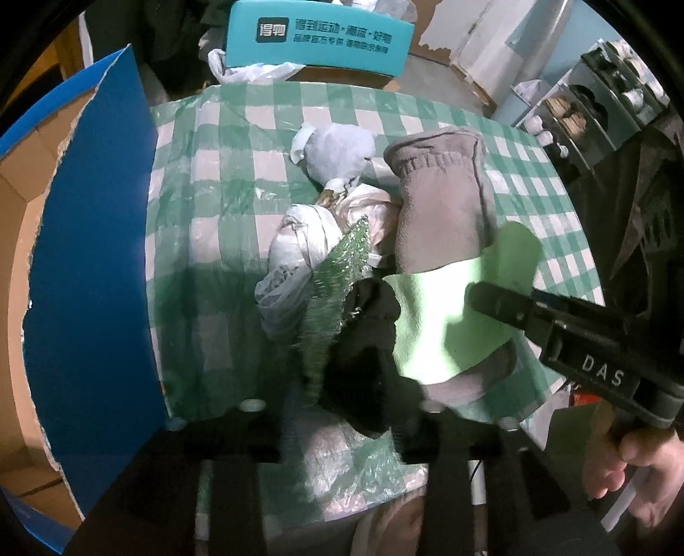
the grey fleece garment at pixel (440,205) range from camera = 15.3 cm
the light green cloth at pixel (432,324) to the grey fleece garment at pixel (440,205) straight line = 7.5 cm
nearer to lens (the green checked table at pixel (205,205) / the black sock at pixel (367,342)) = the black sock
straight-line distance the green checked table at pixel (205,205) to the spot at (338,401) = 15.8 cm
measured depth of the light green cloth at pixel (432,324) = 14.6 cm
the spot at (462,263) camera depth = 14.7 cm
depth reading for the spot at (207,264) = 15.6 cm
3D distance between the black sock at pixel (367,342) and the spot at (219,294) = 9.6 cm
